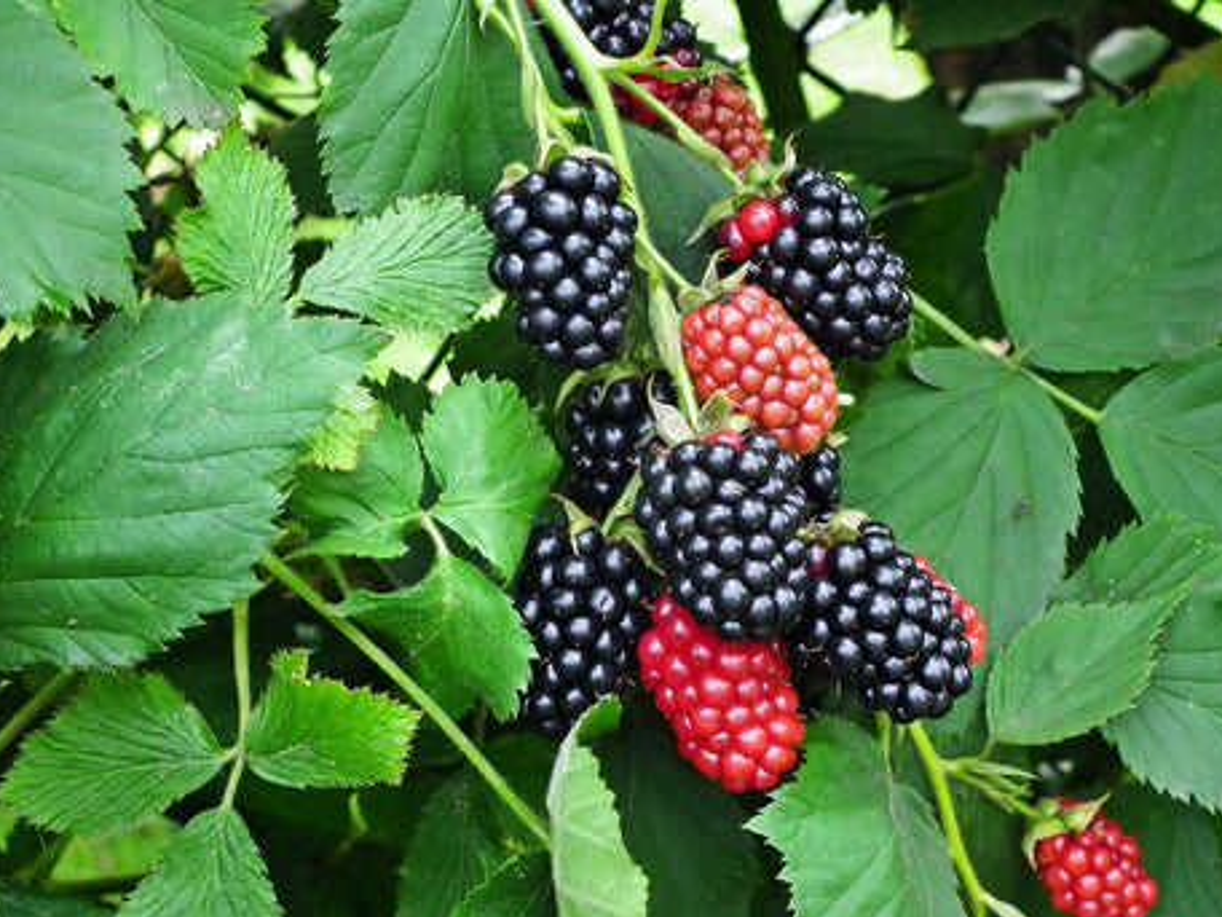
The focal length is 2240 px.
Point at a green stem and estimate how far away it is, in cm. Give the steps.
Pixel: (411, 693)
Endpoints: (269, 553), (550, 845)
Span in pixels = √((550 − 269)² + (845 − 553)²) = 405 px
Real span ≈ 4.8 cm
Depth = focal length × real span ÷ span in pixels = 2240 × 4.8 ÷ 405 = 26.5 cm
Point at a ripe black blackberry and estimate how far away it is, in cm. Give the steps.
Pixel: (580, 620)
Endpoints: (561, 736), (593, 526)
Span in pixels = √((593 − 561)² + (736 − 526)²) = 212 px
Real span ≈ 2.4 cm
Depth = focal length × real span ÷ span in pixels = 2240 × 2.4 ÷ 212 = 25.4 cm
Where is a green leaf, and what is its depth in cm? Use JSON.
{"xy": [1153, 223], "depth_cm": 33.1}
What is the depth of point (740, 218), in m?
0.270
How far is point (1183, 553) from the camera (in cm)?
30.4
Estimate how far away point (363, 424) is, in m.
0.262
